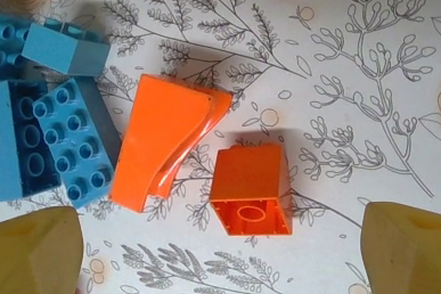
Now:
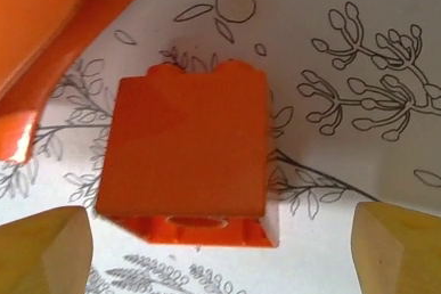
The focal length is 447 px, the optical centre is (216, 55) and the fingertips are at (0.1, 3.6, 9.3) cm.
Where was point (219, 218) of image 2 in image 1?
[262, 209]
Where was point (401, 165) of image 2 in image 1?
[351, 195]
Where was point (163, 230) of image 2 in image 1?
[236, 223]
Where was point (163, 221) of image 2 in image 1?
[236, 213]
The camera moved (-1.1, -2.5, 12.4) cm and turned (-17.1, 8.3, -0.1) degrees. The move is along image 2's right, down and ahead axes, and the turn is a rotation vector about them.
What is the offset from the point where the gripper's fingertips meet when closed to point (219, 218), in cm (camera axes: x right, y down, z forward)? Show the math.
Same point in image 1: (262, 209)
Lens distortion: small
Without the rotation = (262, 209) rotated by (17.1, -8.3, 0.1) degrees = (196, 69)
Parallax in y = 69 - 218 = -149 px
Pixels from centre = 69 - 55 = 14 px
Depth = (focal length · move down - pixels from centre · move ahead) / parallax = (447 · (-2.5) - 14 · 12.4) / (-149) = (-1117.5 - 173.6) / (-149) = -1291.1 / (-149) = 8.7 cm
Right of the camera = (x - centre x) · depth / focal length = (219 - 216) · 8.7 / 447 = 0.1 cm
Down from the camera = (y - centre y) · depth / focal length = (218 - 55) · 8.7 / 447 = 3.2 cm
From the fingertips = (right, down, depth) - fingertips = (0.1, 3.2, 8.7) - (0.1, 3.6, 9.3) = (0.0, -0.4, -0.6) cm
Between the fingers? yes
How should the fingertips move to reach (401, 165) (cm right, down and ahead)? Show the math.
Same point in image 1: (351, 195)
Lens distortion: small
Without the rotation = (351, 195) rotated by (17.1, -8.3, 0.1) degrees = (278, 55)
Parallax in x = 278 - 401 = -123 px
Pixels from centre = 278 - 216 = 62 px
Depth = (focal length · move right - pixels from centre · move ahead) / parallax = (447 · (-1.1) - 62 · 12.4) / (-123) = (-491.7 - 768.8) / (-123) = -1260.5 / (-123) = 10.2 cm
Right of the camera = (x - centre x) · depth / focal length = (401 - 216) · 10.2 / 447 = 4.2 cm
Down from the camera = (y - centre y) · depth / focal length = (165 - 55) · 10.2 / 447 = 2.5 cm
From the fingertips = (right, down, depth) - fingertips = (4.2, 2.5, 10.2) - (0.1, 3.6, 9.3) = (4.1, -1.1, 0.9) cm
Between the fingers? maybe
